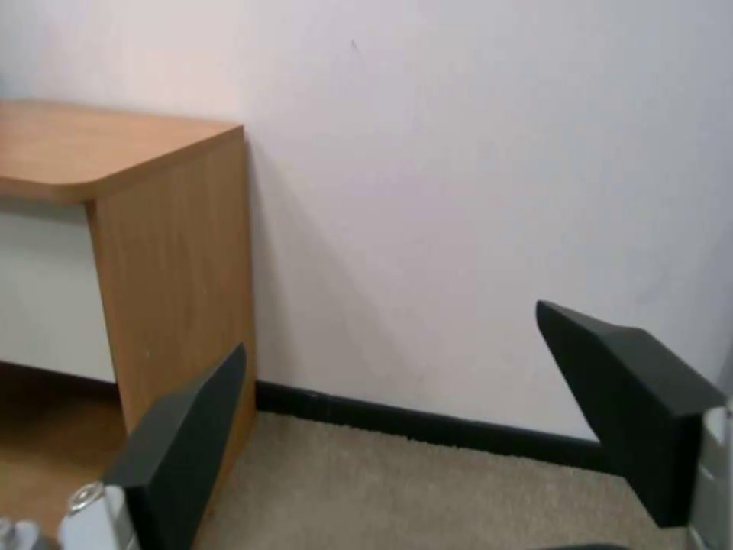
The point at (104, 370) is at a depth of thirty-seven centimetres.
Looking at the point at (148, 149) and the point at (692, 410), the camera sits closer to the point at (692, 410).
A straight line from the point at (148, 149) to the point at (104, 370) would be nineteen centimetres long.
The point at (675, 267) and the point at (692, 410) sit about sixty-seven centimetres from each other.
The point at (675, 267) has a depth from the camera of fifty-eight centimetres.
